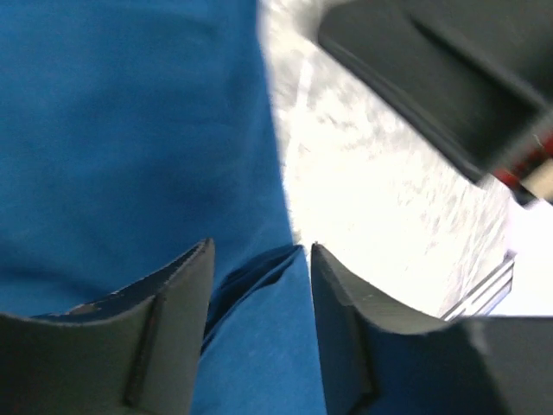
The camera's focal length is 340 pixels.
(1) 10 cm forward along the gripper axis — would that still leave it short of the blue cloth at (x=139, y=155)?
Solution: Nope
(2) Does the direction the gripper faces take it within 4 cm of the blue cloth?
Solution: Nope
